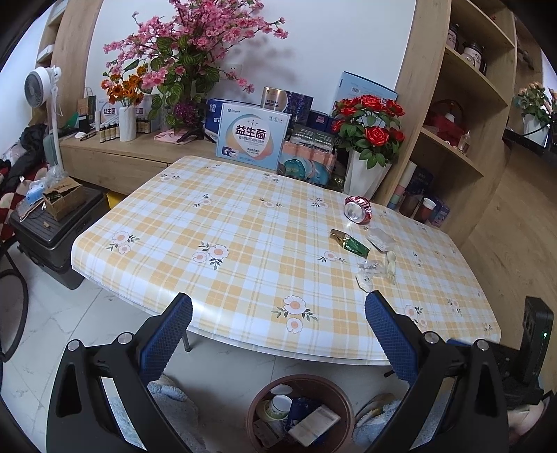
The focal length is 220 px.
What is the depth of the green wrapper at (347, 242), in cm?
54.3
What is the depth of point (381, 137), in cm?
57.8
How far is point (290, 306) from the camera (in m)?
0.339
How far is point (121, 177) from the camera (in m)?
0.845
